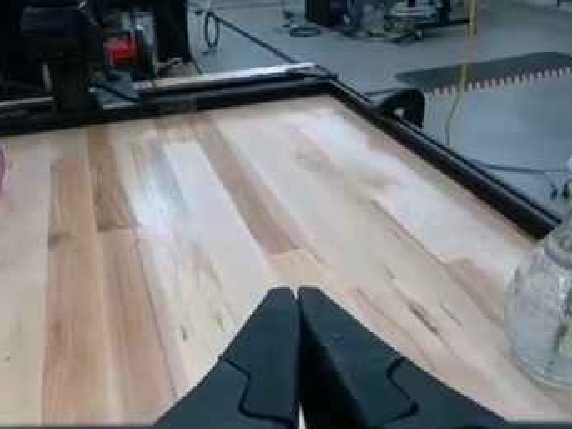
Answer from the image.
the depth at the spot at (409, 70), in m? ~4.010 m
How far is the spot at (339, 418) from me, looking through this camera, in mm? ~73 mm
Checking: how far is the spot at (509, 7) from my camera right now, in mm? ~5906 mm
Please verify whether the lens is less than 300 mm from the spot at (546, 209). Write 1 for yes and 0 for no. 0
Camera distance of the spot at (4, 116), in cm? ~68.5 cm
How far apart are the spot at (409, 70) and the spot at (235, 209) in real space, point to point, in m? ~3.757 m
